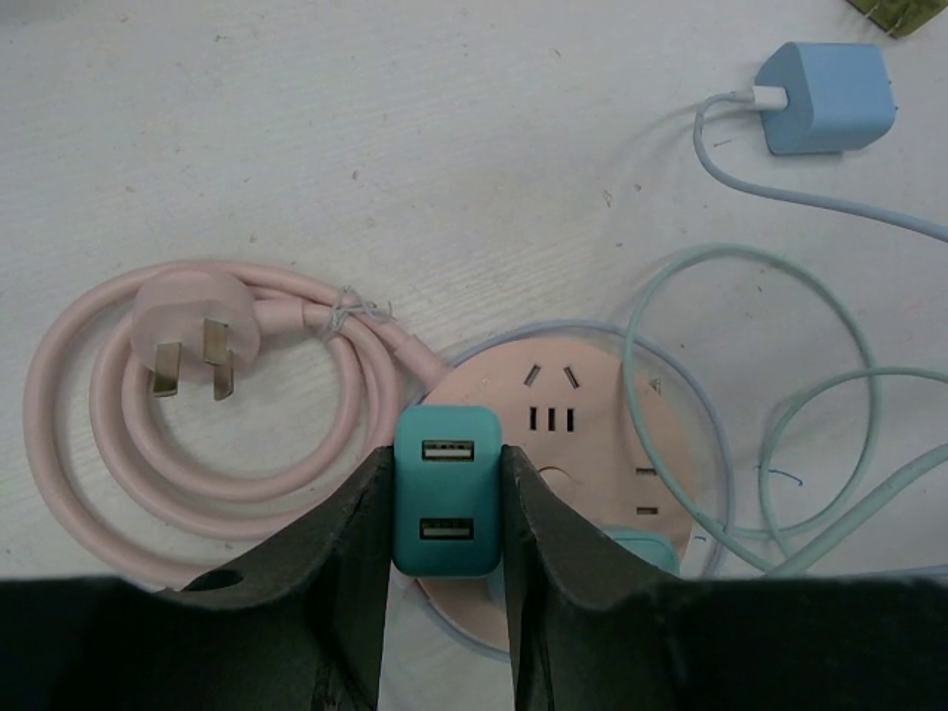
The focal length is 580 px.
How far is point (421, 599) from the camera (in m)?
0.20
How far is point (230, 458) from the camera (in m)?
0.19
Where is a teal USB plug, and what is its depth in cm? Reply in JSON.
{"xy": [446, 533], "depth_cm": 13.2}
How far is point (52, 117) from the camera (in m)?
0.20
